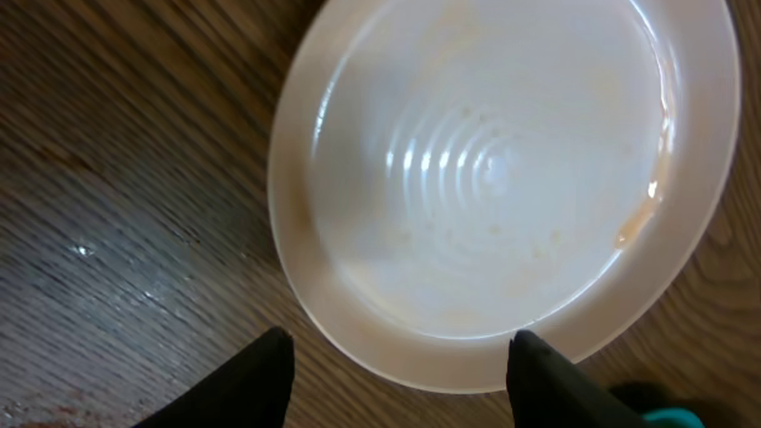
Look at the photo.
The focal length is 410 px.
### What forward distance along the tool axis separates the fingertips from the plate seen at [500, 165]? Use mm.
Roughly 83 mm.

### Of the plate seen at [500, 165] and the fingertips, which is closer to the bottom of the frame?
The fingertips.

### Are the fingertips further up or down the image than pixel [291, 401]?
Up.

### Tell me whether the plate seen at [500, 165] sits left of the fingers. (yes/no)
No.

